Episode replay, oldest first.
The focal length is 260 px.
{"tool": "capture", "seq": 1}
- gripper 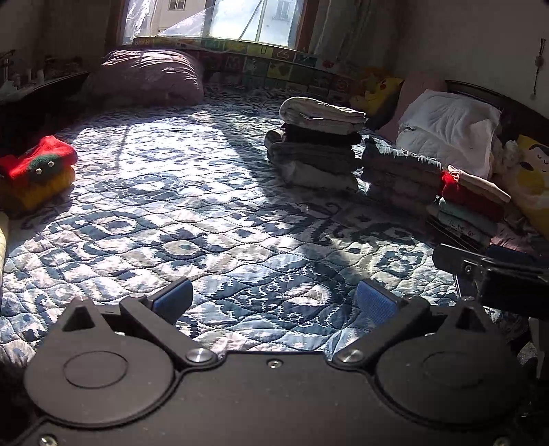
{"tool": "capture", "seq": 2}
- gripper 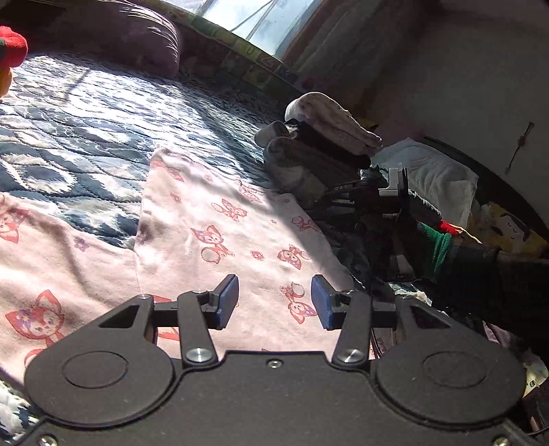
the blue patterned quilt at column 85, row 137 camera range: 24.2 cm.
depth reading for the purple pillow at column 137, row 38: 75.6 cm.
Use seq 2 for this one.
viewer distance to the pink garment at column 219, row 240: 24.4 cm.
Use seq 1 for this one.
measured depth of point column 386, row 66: 170.4 cm.
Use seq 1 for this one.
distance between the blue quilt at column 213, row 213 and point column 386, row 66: 204.8 cm.
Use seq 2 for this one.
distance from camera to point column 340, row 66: 162.4 cm.
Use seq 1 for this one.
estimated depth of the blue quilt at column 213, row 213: 48.9 cm.
